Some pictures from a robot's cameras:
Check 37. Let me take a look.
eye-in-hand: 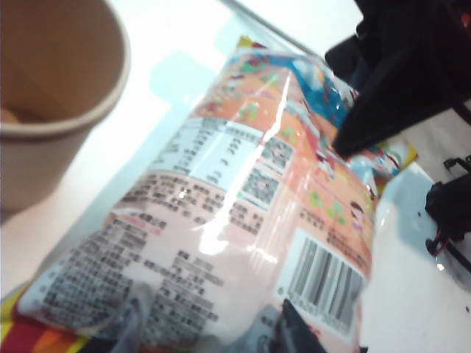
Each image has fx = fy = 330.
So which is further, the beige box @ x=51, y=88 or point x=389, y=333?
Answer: point x=389, y=333
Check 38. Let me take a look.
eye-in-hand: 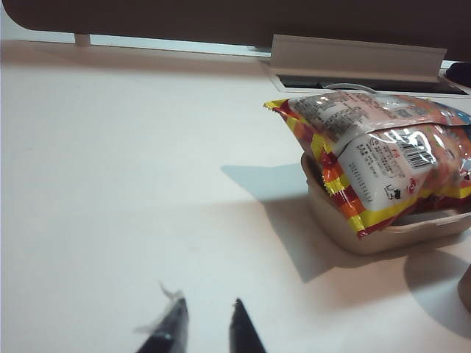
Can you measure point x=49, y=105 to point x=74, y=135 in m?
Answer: 0.080 m
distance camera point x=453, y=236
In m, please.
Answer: 0.313 m
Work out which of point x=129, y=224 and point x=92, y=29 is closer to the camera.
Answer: point x=129, y=224
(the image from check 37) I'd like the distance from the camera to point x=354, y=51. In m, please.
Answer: 0.204 m
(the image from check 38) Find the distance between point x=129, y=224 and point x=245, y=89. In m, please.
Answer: 0.318 m
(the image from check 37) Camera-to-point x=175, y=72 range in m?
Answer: 0.265 m
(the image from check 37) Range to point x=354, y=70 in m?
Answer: 0.201 m
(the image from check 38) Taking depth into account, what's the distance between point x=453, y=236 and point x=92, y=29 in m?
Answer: 0.580 m
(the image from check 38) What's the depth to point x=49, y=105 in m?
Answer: 0.402 m
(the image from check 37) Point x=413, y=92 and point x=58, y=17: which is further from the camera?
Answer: point x=413, y=92
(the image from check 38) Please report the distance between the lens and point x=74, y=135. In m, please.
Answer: 0.359 m
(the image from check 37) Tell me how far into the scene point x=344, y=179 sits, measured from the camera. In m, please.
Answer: 0.153 m
